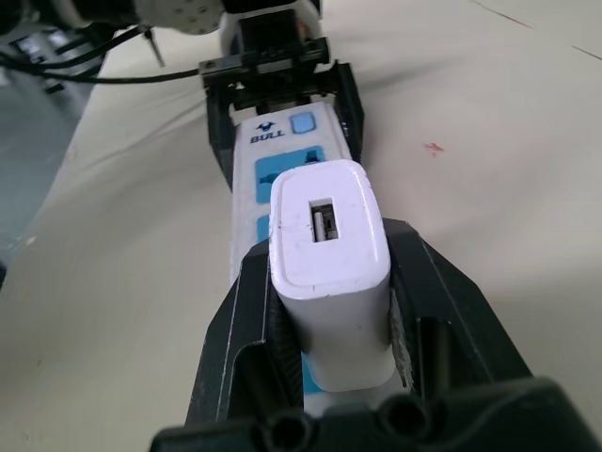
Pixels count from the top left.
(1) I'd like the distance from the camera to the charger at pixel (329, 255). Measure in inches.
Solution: 2.9 inches
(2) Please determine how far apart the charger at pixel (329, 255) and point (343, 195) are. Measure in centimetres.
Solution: 1.8 centimetres
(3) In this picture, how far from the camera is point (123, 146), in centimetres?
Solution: 30.0 centimetres
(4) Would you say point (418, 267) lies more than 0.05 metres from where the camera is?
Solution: Yes
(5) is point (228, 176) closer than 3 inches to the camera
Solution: No
